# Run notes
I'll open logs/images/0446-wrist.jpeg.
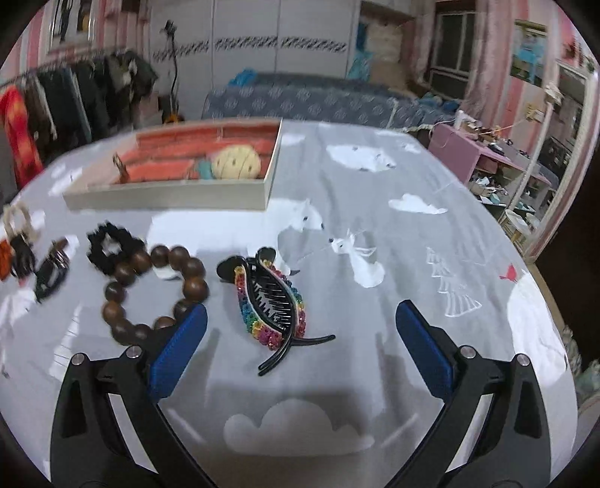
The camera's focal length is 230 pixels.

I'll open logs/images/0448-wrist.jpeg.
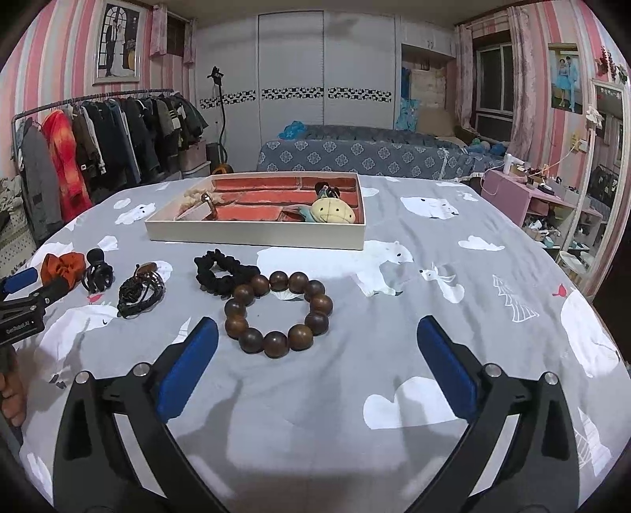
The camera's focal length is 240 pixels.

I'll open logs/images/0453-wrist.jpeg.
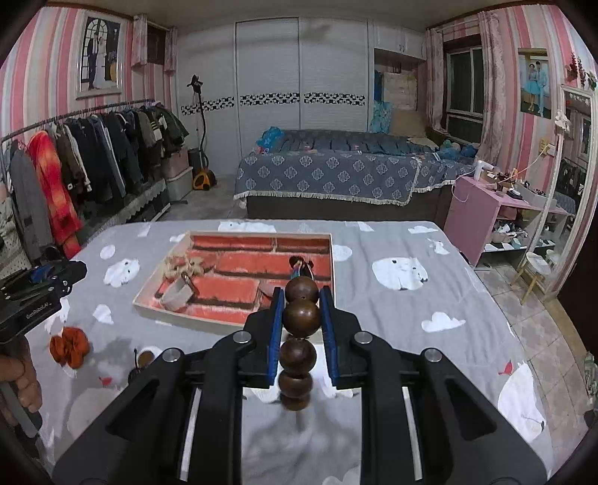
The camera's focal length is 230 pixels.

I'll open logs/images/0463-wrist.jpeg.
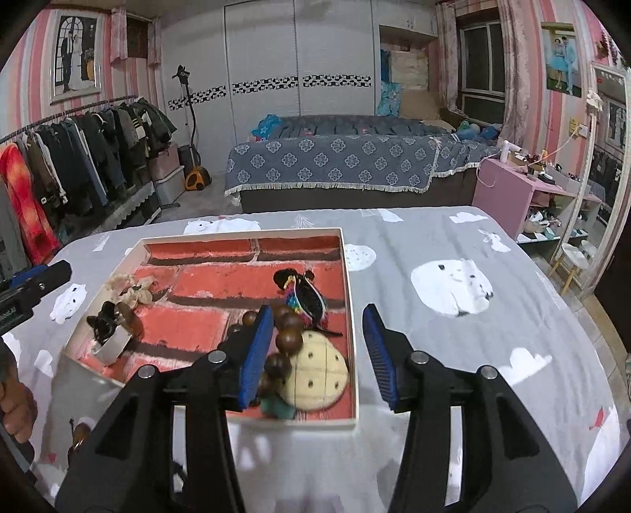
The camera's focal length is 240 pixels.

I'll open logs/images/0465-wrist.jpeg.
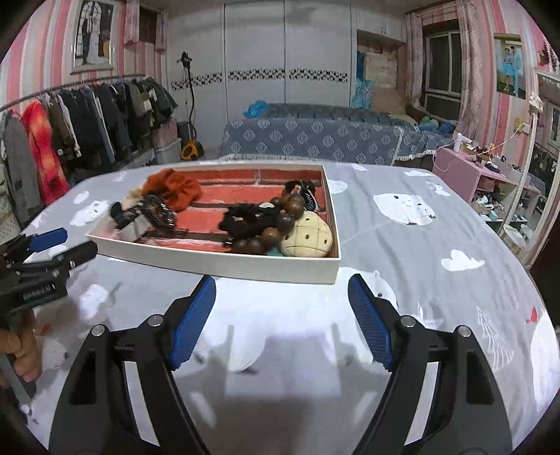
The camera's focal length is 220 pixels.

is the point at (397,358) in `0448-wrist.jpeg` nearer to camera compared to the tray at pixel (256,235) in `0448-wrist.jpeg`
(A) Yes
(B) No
(A) Yes
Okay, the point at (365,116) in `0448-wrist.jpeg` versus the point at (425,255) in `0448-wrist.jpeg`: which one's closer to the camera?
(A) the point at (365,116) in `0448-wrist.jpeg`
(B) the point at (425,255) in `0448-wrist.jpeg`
(B) the point at (425,255) in `0448-wrist.jpeg`
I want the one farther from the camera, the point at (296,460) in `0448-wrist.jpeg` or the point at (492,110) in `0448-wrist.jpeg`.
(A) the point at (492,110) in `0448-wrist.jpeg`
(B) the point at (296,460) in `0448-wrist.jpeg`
(A) the point at (492,110) in `0448-wrist.jpeg`
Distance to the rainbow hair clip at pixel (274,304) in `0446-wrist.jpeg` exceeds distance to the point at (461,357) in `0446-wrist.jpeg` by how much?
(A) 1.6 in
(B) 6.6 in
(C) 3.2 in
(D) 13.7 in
(C) 3.2 in
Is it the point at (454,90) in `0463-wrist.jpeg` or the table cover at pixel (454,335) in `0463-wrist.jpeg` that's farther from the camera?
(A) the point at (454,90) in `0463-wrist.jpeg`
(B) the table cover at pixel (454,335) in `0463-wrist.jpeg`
(A) the point at (454,90) in `0463-wrist.jpeg`
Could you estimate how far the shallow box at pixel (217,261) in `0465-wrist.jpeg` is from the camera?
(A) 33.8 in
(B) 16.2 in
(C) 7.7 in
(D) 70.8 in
(C) 7.7 in
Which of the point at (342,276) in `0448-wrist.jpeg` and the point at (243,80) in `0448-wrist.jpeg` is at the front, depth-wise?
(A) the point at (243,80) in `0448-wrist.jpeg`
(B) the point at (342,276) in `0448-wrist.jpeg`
(B) the point at (342,276) in `0448-wrist.jpeg`
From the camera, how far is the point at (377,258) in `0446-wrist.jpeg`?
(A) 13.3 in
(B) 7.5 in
(B) 7.5 in
